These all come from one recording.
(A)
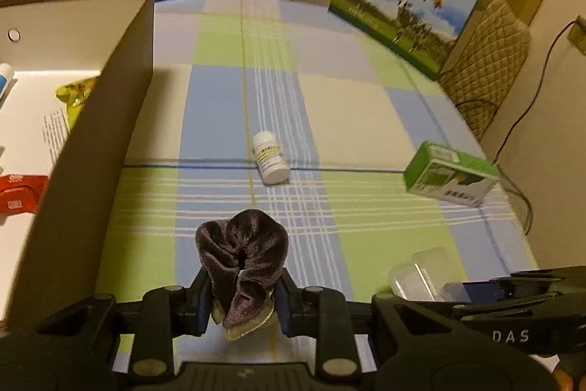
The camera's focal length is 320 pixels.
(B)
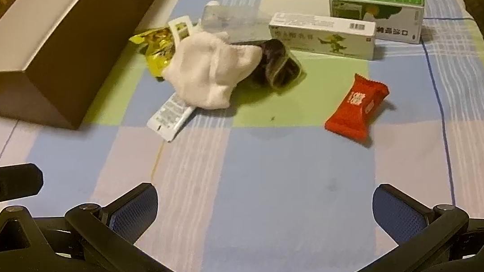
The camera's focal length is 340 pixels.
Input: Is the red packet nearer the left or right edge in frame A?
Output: left
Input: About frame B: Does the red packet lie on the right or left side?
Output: right
